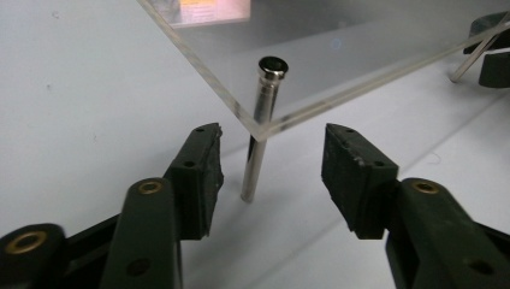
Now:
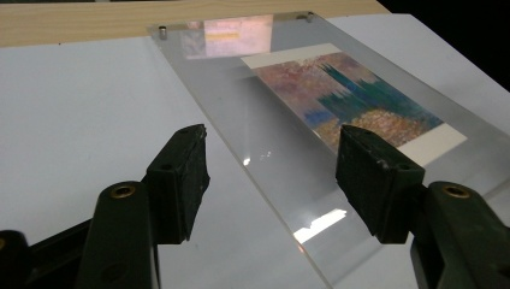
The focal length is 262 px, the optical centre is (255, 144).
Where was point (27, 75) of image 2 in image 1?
out of view
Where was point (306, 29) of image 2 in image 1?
out of view
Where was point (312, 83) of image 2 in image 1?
out of view
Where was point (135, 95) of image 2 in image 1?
out of view
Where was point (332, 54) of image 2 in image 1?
out of view
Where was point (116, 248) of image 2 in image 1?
on the gripper
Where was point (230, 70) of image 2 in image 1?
out of view
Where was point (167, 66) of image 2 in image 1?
out of view
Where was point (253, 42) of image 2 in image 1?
out of view
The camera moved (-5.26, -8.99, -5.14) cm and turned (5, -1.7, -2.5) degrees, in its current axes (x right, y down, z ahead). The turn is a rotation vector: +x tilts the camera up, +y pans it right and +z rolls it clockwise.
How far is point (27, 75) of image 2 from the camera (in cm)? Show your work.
Same point in image 1: out of view, so can't triangulate
Depth ≈ 21.9 cm
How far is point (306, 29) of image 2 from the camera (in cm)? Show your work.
Same point in image 1: out of view, so can't triangulate
Depth ≈ 37.3 cm
